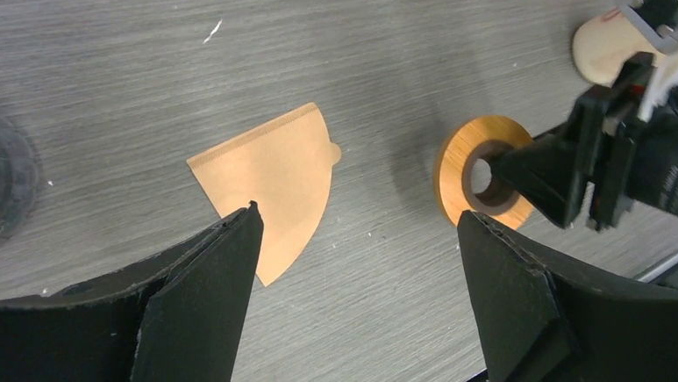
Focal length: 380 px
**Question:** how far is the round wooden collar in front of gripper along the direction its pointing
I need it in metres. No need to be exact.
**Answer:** 0.13 m

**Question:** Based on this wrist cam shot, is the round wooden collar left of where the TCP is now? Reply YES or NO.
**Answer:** NO

